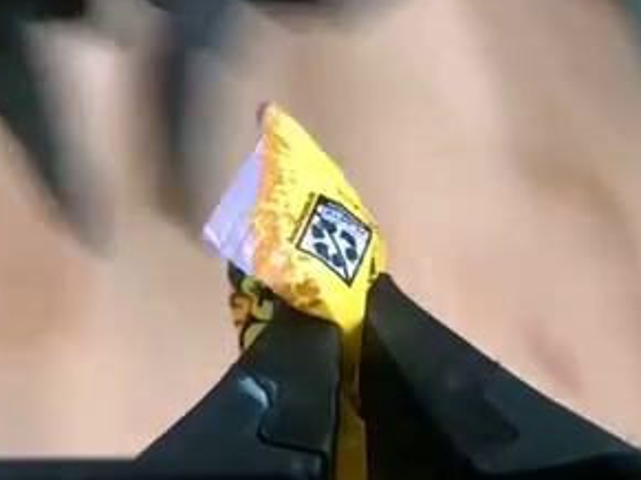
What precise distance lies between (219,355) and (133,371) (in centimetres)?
3.1

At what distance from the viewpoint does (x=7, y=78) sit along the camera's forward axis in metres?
0.156

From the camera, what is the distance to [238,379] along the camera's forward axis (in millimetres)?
73

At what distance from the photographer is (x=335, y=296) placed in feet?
0.304

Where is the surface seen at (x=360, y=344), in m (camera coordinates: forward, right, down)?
(0.092, 0.005, 0.013)

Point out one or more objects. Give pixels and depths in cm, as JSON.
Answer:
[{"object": "small yellow packet", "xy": [302, 247], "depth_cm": 9.4}]

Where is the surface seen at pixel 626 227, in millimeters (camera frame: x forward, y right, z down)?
(290, 120, -5)

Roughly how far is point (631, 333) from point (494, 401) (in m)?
0.225

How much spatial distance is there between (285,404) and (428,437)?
0.046ft

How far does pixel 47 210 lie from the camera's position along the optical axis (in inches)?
11.25

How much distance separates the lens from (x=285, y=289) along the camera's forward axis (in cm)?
9.1

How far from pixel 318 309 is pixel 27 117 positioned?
0.099m

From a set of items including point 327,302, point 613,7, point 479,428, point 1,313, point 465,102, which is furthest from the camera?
point 613,7

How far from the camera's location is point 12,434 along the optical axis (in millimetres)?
249

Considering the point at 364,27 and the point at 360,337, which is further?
the point at 364,27

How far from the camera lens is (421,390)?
0.072 meters

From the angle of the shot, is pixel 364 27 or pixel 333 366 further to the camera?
pixel 364 27

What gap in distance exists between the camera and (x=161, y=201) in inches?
11.37
